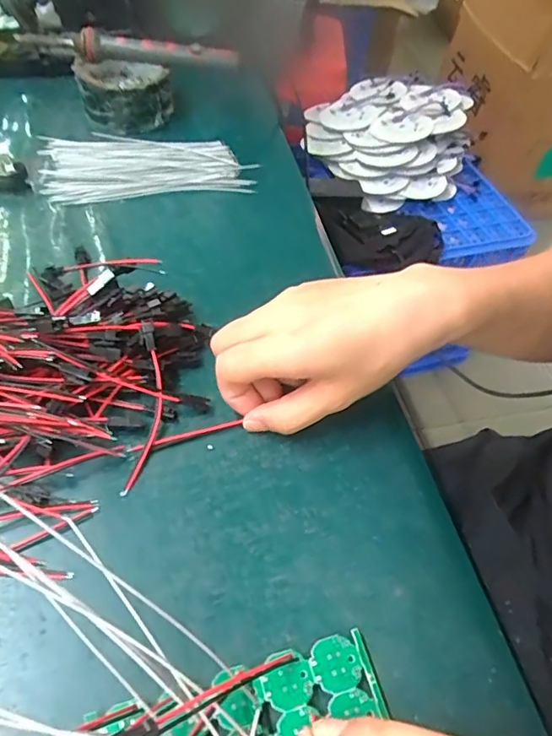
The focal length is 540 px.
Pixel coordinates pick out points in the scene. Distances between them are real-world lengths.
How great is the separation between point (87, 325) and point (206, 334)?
73 mm

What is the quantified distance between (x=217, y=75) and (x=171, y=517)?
0.433 metres

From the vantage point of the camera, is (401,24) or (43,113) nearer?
(43,113)

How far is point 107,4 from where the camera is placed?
1.984ft

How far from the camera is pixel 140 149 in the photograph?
1.532 ft

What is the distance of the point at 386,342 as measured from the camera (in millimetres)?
274

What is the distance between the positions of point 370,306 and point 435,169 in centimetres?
88.4

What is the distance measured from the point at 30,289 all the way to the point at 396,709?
326mm

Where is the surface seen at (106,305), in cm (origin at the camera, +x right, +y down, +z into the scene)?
(-10.0, -3.7, 32.3)

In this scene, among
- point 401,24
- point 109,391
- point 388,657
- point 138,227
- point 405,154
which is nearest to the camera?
point 388,657

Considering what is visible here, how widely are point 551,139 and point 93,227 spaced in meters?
1.495

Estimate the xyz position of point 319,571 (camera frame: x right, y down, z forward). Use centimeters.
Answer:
(2.2, 10.1, 27.1)

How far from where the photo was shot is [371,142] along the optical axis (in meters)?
1.058

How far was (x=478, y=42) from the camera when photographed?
1471 millimetres

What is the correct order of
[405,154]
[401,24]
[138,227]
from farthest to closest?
[401,24] > [405,154] > [138,227]

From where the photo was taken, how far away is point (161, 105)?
1.654 feet

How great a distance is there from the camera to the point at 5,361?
28.5 cm

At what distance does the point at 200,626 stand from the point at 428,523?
0.127m

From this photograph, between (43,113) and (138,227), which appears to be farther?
(43,113)

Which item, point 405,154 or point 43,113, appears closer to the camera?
point 43,113

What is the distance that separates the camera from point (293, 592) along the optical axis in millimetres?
264

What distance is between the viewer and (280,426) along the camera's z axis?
0.972ft

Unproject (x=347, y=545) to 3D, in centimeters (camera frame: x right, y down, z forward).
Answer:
(3.7, 9.1, 28.0)
